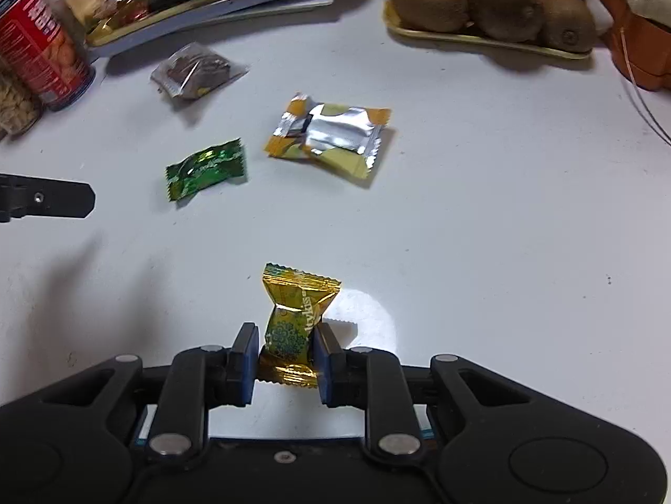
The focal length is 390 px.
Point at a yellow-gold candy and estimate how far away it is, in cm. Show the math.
Location: (301, 296)
Opposite edges: (276, 382), (303, 271)
Span in the image = √((303 - 276)² + (382 - 271)²) = 114 px
Real span ≈ 4.4 cm
Distance = focal length × real span / span in the image = 390 × 4.4 / 114 = 15.1 cm
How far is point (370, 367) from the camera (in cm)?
8.8
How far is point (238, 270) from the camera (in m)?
0.237
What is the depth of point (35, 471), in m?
0.042
